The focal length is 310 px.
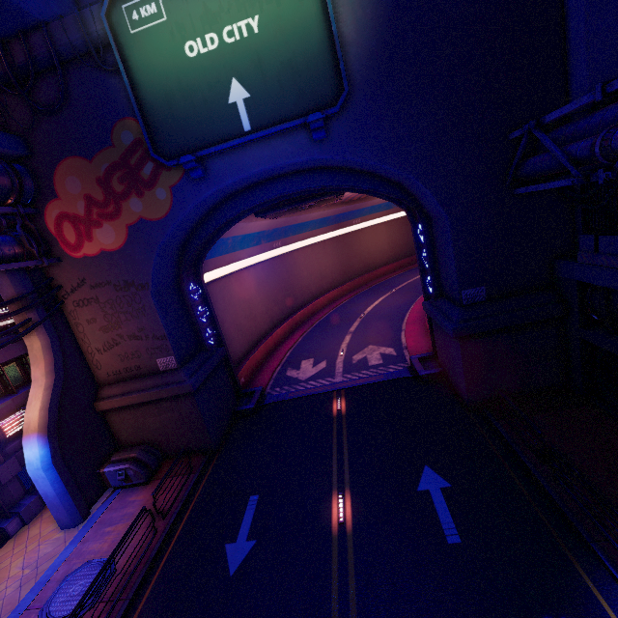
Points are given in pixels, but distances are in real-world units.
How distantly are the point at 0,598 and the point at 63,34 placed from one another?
20.1m

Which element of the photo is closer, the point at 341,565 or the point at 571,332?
the point at 341,565

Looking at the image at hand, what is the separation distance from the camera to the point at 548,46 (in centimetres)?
1058

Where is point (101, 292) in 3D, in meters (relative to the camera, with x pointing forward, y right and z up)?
(14.30, -9.59, 0.78)

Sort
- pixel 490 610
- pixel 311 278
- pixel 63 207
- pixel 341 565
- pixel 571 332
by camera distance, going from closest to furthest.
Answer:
1. pixel 490 610
2. pixel 341 565
3. pixel 571 332
4. pixel 63 207
5. pixel 311 278

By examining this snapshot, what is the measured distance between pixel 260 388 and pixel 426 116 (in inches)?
671

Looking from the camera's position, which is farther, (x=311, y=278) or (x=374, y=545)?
(x=311, y=278)

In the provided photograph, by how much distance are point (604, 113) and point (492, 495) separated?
1166cm

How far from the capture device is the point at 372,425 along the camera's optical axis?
14.6m

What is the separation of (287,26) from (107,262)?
11.7m

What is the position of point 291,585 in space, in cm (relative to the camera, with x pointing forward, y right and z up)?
(884, -51, -791)

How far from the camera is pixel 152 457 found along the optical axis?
1478cm

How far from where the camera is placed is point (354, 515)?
1042 cm

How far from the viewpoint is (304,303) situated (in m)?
35.6

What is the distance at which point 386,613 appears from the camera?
766cm

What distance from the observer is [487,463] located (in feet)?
36.0

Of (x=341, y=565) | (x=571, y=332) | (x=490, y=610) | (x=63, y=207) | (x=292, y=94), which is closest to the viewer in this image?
(x=490, y=610)

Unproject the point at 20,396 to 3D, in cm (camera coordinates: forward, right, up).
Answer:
(1495, -1394, -423)

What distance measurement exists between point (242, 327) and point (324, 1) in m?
19.4

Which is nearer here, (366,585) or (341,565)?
(366,585)

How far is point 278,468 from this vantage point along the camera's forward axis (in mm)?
13469

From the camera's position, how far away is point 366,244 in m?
45.1

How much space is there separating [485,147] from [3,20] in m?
17.6
